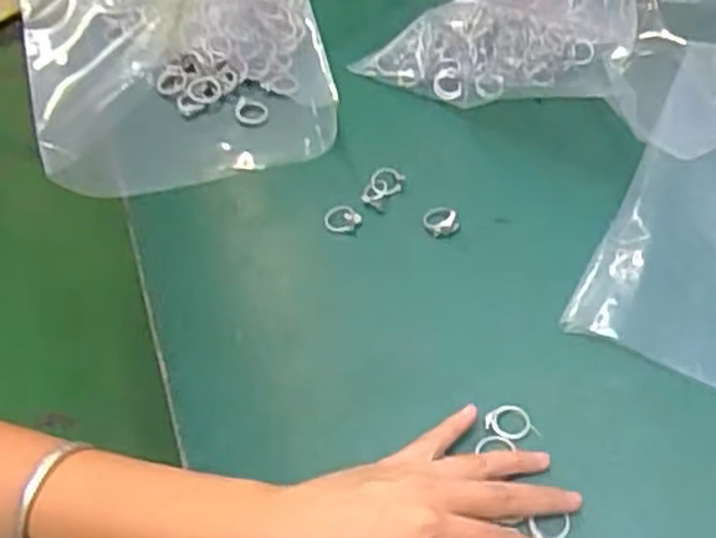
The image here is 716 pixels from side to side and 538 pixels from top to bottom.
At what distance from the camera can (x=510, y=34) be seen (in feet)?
2.18

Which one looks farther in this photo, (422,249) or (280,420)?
(422,249)

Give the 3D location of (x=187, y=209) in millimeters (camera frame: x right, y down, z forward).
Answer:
(-110, -39, 601)

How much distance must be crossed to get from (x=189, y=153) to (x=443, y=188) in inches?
7.11

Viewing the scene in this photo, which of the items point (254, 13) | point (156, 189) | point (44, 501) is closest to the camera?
point (44, 501)

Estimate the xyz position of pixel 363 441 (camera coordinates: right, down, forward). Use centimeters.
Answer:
(0.5, 9.6, 47.8)

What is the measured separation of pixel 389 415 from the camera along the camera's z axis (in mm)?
486

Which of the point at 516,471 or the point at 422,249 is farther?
the point at 422,249

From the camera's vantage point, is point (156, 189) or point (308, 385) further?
point (156, 189)

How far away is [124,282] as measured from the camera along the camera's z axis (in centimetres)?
158.4

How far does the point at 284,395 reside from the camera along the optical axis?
1.624 feet

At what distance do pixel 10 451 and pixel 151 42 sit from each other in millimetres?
375

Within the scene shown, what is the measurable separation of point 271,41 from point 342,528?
1.398 ft

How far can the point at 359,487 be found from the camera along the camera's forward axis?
1.308 feet

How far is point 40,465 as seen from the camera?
1.369 feet

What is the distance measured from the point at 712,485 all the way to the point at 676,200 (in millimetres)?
188

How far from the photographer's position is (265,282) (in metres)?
0.55

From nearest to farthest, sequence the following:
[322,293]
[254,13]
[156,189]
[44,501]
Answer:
[44,501]
[322,293]
[156,189]
[254,13]

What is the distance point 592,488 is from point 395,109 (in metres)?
0.33

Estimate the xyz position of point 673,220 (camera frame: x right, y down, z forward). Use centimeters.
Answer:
(20.2, -3.1, 52.2)

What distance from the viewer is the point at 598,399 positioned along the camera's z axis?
467 millimetres

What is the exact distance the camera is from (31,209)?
170.2 cm

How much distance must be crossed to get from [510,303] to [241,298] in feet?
0.54
